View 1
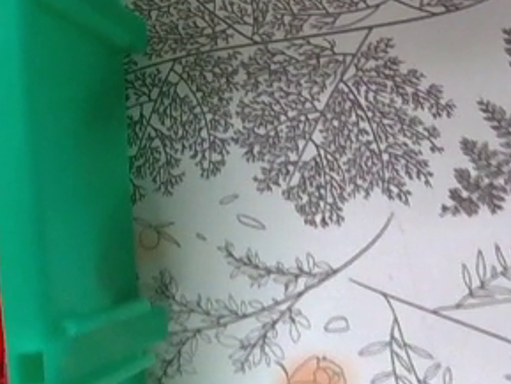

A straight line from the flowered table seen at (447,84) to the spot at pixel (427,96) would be 0.007 m long.
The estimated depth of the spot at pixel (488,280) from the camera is 0.193 m.
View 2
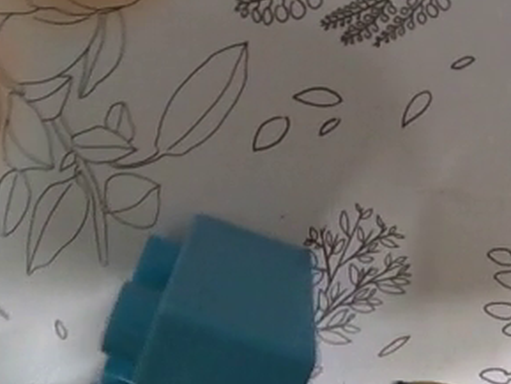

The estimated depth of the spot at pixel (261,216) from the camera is 0.107 m.
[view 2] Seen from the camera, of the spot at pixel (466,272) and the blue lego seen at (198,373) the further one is the spot at pixel (466,272).
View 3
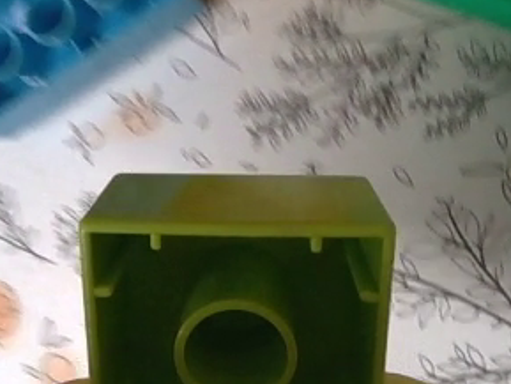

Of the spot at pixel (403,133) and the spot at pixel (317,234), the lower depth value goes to the spot at pixel (317,234).
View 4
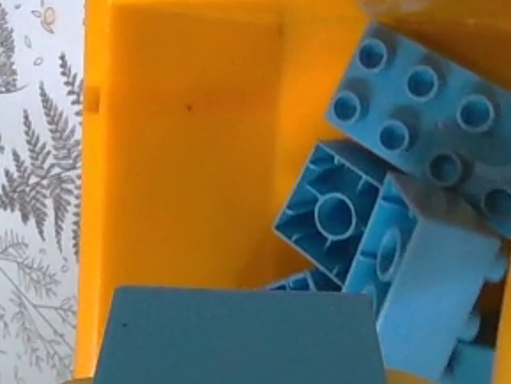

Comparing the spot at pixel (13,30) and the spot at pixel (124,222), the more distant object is the spot at pixel (13,30).
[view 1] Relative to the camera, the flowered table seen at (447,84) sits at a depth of 0.198 m.
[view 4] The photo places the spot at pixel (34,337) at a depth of 0.332 m.
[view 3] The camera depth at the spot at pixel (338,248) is 0.082 m.
